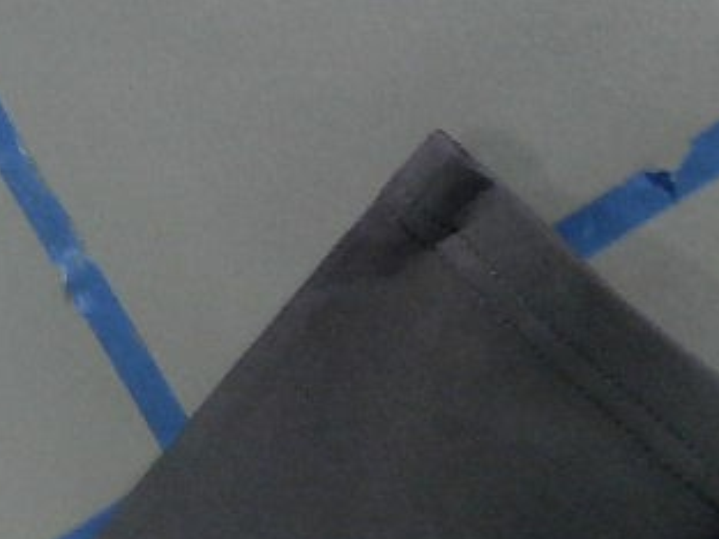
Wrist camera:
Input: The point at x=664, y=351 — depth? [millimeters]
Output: Approx. 230 mm.
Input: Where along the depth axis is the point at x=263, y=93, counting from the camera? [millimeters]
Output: Approx. 249 mm.
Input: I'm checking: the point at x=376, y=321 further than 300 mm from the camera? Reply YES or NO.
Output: NO.
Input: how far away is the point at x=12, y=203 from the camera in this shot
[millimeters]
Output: Approx. 267 mm.
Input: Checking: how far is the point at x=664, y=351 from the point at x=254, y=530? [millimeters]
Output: Approx. 101 mm.
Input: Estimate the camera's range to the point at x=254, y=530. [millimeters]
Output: Approx. 253 mm.
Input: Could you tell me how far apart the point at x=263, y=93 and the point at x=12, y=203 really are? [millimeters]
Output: Approx. 72 mm.
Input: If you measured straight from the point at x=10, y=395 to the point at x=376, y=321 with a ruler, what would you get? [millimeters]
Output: Approx. 97 mm.
